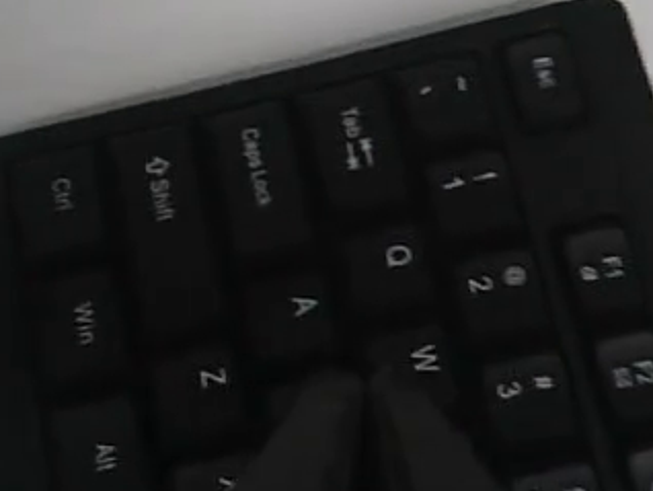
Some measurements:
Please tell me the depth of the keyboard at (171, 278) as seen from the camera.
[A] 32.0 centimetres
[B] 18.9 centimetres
B

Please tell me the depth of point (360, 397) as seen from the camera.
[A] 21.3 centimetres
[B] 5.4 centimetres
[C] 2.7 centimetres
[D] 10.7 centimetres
D

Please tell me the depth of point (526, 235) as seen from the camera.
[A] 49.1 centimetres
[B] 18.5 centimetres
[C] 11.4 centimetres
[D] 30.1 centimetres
B

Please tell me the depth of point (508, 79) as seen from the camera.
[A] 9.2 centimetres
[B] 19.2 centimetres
B

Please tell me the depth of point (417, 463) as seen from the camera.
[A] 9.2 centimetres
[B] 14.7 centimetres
A

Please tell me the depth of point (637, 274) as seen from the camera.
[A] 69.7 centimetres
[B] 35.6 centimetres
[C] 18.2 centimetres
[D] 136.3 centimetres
C

